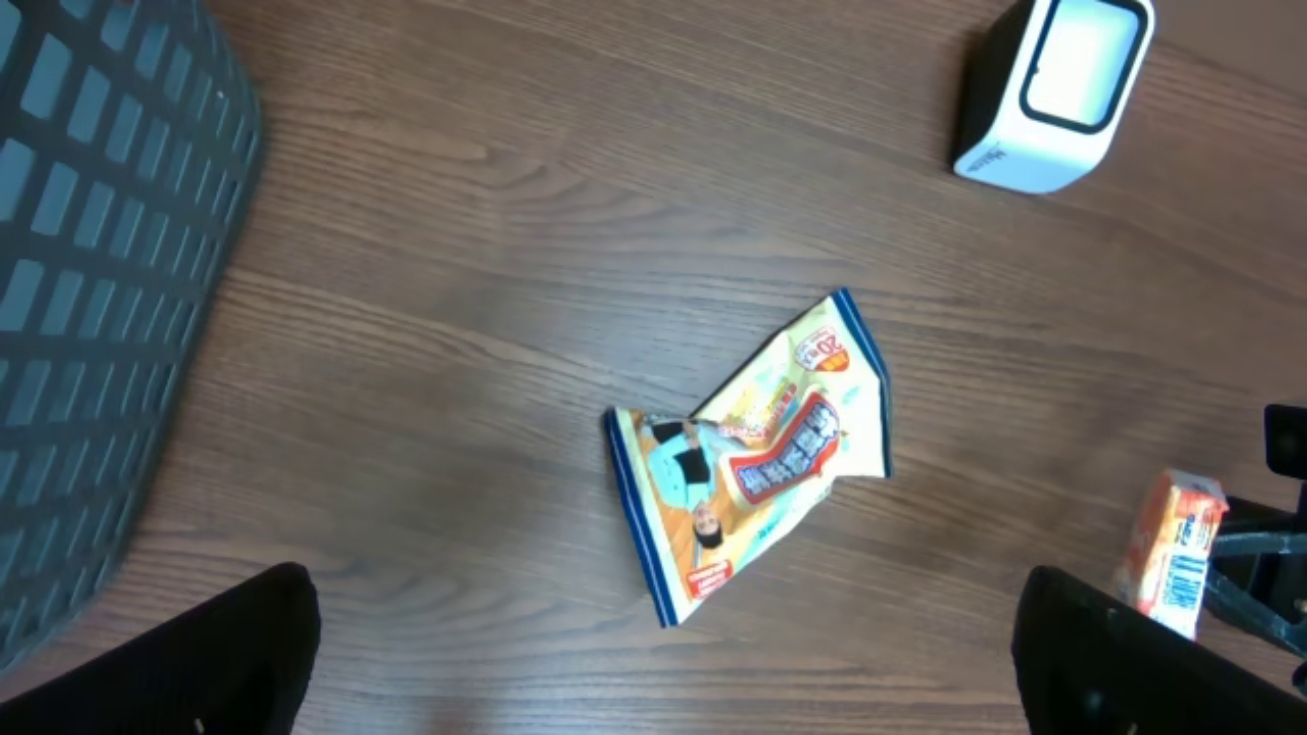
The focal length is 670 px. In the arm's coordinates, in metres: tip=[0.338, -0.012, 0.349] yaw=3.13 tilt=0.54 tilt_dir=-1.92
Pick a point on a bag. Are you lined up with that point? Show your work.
Bag: pixel (756, 442)
Going straight down, the gripper lands at: (550, 446)
Gap right in the picture ≈ 0.134 m
Gap up in the picture ≈ 0.005 m
Picture right, in the arm's axes = (cos(yaw), sin(yaw)) = (cos(3.13), sin(3.13)) = (-1.000, 0.012)
Picture up, in the arm's axes = (-sin(yaw), cos(yaw)) = (-0.012, -1.000)
Move = gap right · picture right + gap up · picture up = 0.134 · (-1.000, 0.012) + 0.005 · (-0.012, -1.000) = (-0.134, -0.003) m
Target = tip + move = (0.338, -0.012) + (-0.134, -0.003) = (0.204, -0.015) m
Distance to move = √((-0.134)² + (-0.003)²) = 0.134 m
Lined up (within 0.02 m)? 0.134 ≥ 0.02, so no
